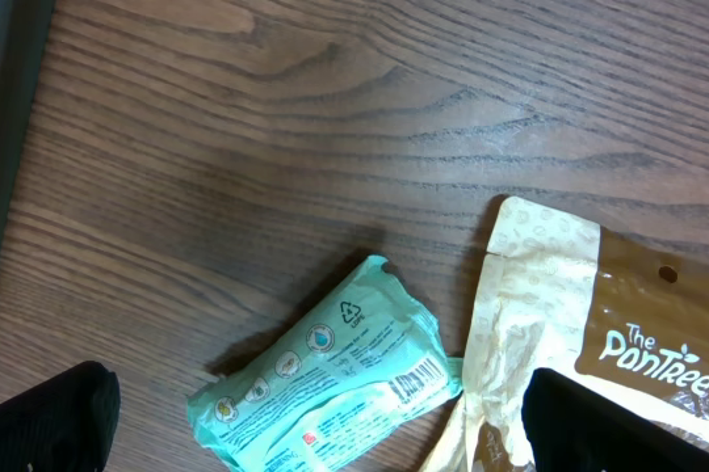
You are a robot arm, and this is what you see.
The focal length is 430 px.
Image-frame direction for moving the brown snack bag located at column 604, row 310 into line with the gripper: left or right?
Left
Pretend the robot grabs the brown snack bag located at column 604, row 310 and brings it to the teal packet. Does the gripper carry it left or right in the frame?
Left
